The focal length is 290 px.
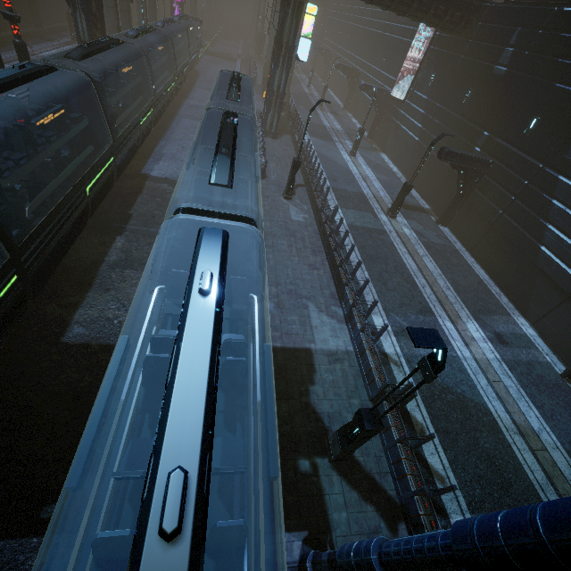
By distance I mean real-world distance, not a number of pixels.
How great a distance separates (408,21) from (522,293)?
3020 centimetres

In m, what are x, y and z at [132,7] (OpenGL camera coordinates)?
(-32.56, 59.14, -60.75)

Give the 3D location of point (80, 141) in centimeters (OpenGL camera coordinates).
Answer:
(-887, 624, -1237)

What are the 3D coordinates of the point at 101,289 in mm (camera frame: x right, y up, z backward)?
(-7396, -161, -11461)

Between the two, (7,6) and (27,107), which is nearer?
(27,107)

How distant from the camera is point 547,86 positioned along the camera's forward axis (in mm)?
15227

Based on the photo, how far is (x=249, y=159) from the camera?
12.6m

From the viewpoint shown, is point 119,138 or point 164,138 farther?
point 164,138

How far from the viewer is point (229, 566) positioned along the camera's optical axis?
11.4ft

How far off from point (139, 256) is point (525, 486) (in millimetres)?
16638

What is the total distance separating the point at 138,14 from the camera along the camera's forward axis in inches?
1316

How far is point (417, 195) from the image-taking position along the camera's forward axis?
2430 cm

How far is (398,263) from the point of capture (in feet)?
52.6

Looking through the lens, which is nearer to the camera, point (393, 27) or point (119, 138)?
point (119, 138)

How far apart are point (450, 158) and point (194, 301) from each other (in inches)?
752

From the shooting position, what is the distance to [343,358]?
10.6 m

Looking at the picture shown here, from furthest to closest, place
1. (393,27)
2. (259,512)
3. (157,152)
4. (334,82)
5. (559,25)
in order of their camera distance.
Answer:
(334,82) → (393,27) → (157,152) → (559,25) → (259,512)

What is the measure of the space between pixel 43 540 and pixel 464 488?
1087 centimetres

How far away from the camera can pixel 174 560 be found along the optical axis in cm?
231

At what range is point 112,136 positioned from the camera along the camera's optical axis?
1358 centimetres

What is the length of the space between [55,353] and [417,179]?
27.5m

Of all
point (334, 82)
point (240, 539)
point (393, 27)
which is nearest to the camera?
point (240, 539)

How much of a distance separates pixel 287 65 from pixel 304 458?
84.3 ft
